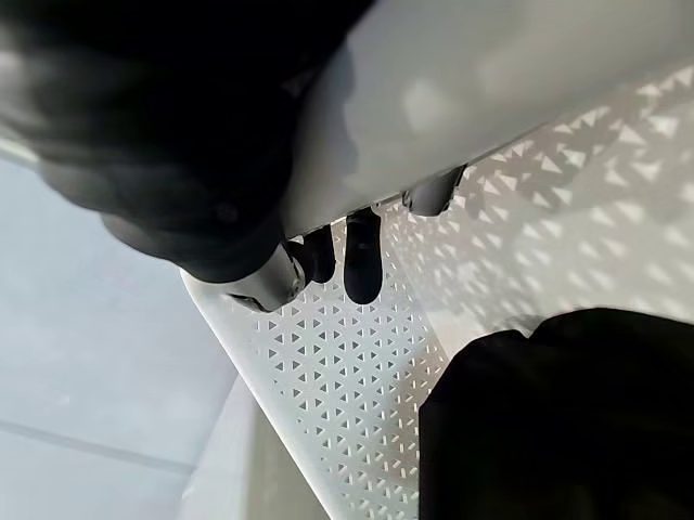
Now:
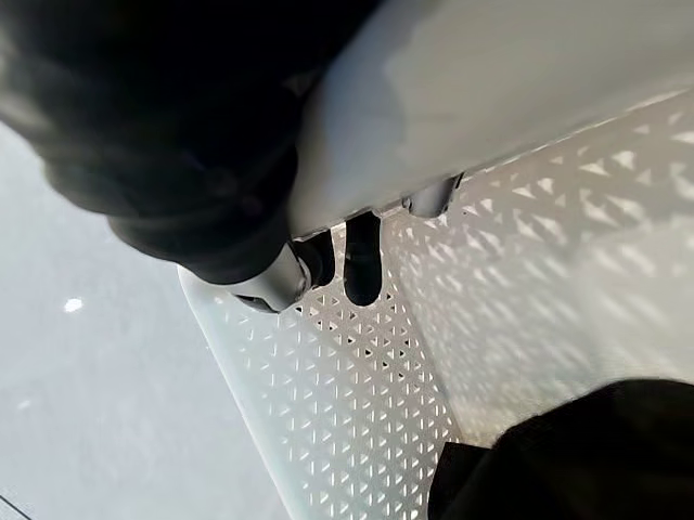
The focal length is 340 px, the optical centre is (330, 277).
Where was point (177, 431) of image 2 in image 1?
[61, 323]
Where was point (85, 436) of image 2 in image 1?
out of view
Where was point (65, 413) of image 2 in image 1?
out of view
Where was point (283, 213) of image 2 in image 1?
on the gripper
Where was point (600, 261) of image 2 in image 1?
hidden
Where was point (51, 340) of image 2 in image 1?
out of view
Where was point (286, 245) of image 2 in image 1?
on the gripper
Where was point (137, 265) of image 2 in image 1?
out of view
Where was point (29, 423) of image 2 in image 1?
out of view
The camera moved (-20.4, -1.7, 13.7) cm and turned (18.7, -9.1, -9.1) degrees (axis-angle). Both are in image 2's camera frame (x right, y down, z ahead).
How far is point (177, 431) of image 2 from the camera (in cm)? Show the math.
Same point in image 1: (61, 323)
Lens distortion: small
Corrected for the turn = (61, 323) rotated by (-18.7, 9.1, 9.1) degrees = (111, 393)
Shift in x = 111 - 177 = -66 px
Pixels from centre = 111 - 330 = -219 px
Depth = (focal length * move right - pixels from centre * move ahead) / shift = (340 * (-20.4) - (-219) * 13.7) / (-66) = (-6936 - (-3000.3)) / (-66) = -3935.7 / (-66) = 59.6 cm
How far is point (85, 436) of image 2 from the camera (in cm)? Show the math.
Same point in image 1: out of view, so can't triangulate
Estimated depth: about 56.5 cm
